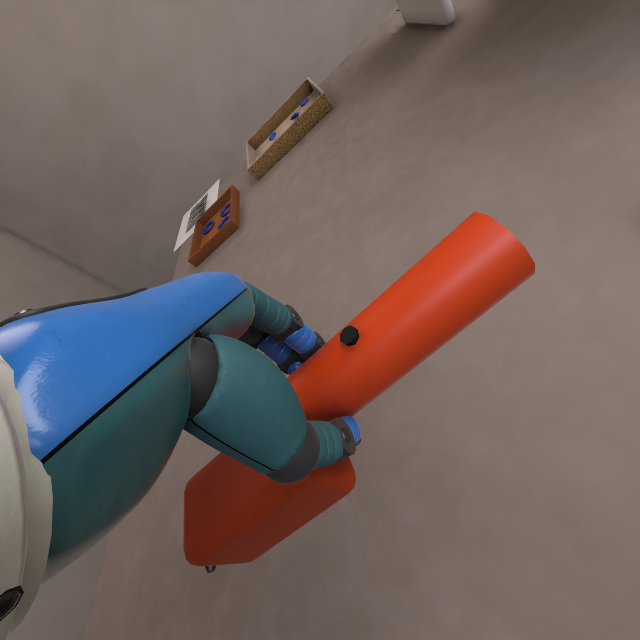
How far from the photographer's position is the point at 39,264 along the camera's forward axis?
2308 mm

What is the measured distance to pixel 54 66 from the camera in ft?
5.623

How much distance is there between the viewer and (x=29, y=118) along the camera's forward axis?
184.5cm

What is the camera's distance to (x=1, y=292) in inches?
78.82

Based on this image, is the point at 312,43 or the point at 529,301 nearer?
the point at 529,301

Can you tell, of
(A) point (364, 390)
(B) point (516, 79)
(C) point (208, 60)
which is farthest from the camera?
(C) point (208, 60)

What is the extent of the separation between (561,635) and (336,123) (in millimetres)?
994

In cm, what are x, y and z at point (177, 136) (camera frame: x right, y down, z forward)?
(-92.8, -119.5, 203.8)

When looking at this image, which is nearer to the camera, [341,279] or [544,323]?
[544,323]

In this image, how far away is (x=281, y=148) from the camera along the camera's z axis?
0.981m

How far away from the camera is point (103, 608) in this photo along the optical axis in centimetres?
47.3

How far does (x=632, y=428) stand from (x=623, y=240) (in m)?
0.168

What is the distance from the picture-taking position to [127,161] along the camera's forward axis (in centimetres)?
208.5

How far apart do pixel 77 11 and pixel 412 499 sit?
2.539m

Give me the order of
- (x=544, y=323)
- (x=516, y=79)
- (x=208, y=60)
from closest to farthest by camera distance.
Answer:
(x=544, y=323) → (x=516, y=79) → (x=208, y=60)

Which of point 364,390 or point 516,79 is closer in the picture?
point 364,390

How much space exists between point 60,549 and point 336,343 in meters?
0.122

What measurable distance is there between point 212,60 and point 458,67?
1.814m

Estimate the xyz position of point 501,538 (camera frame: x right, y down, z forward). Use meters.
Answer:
(0.135, 0.163, 0.234)

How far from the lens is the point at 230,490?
15.3 centimetres

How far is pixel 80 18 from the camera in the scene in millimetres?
1610

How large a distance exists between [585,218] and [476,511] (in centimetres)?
29.6

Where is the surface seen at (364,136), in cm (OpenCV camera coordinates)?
(10.1, -41.6, 71.0)
